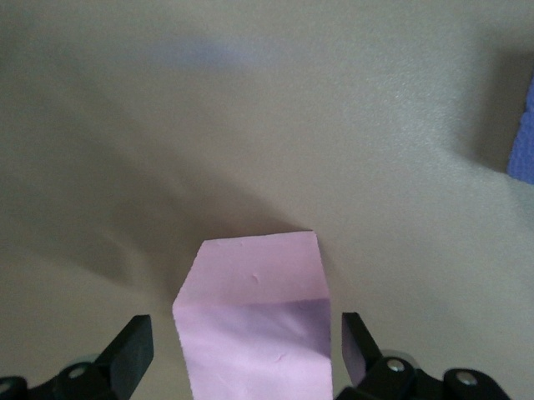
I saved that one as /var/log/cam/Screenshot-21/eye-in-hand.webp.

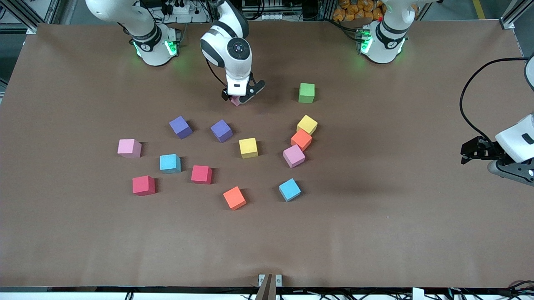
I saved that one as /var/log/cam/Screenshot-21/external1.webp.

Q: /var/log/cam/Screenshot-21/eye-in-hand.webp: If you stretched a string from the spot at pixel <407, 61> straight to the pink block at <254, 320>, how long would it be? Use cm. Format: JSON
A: {"value_cm": 13.5}
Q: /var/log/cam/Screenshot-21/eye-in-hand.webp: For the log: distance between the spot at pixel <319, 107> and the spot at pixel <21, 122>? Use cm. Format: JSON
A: {"value_cm": 15.1}
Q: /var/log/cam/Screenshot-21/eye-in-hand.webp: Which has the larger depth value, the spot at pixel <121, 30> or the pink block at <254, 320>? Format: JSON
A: {"value": "spot at pixel <121, 30>"}
